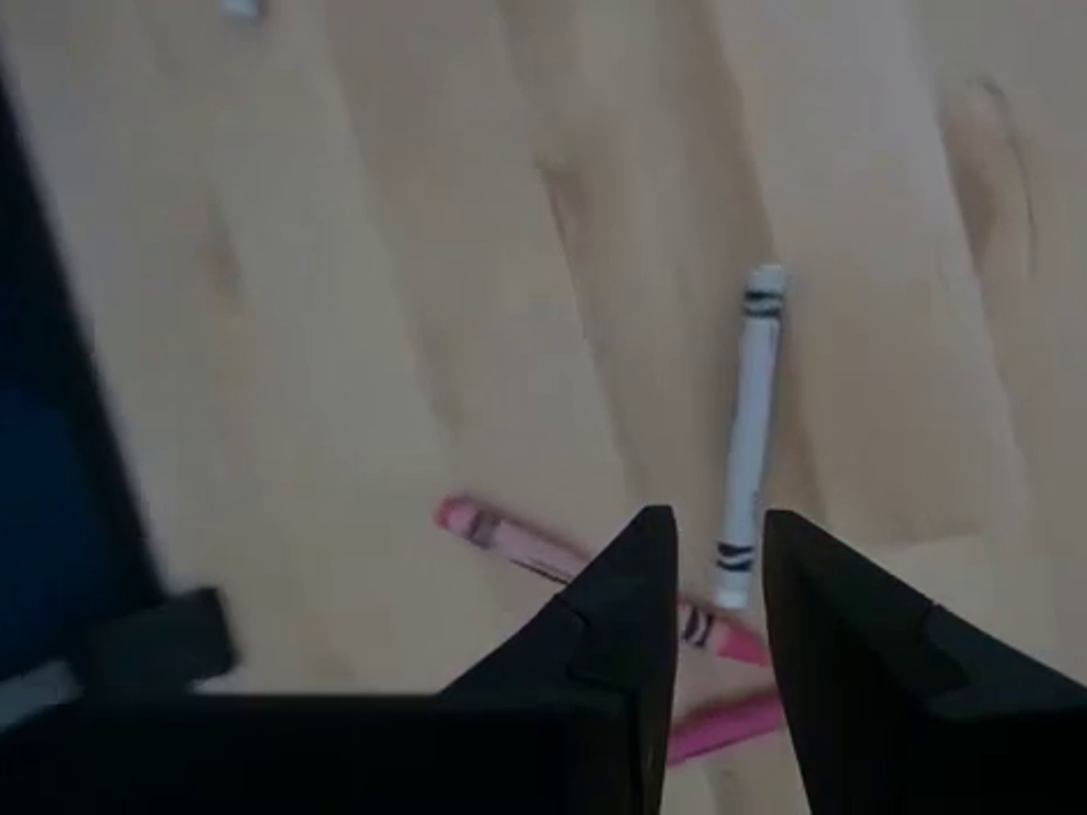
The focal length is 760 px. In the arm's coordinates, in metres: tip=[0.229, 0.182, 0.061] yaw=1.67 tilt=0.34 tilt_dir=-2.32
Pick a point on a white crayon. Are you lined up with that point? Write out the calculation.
White crayon: pixel (746, 423)
Going straight down, the gripper lands at: (768, 450)
Error right in the image ≈ -0.005 m
Error up in the image ≈ 0.007 m
Image right, in the arm's axes = (cos(yaw), sin(yaw)) = (cos(1.67), sin(1.67)) = (-0.099, 0.995)
Image up, in the arm's axes = (-sin(yaw), cos(yaw)) = (-0.995, -0.099)
Move = error right × image right + error up × image up = -0.005 × (-0.099, 0.995) + 0.007 × (-0.995, -0.099) = (-0.006, -0.006) m
New position = tip + move = (0.229, 0.182) + (-0.006, -0.006) = (0.223, 0.176) m
Length of the move = √((-0.006)² + (-0.006)²) = 0.008 m
Lined up (within 0.02 m)? 0.008 < 0.02, so yes
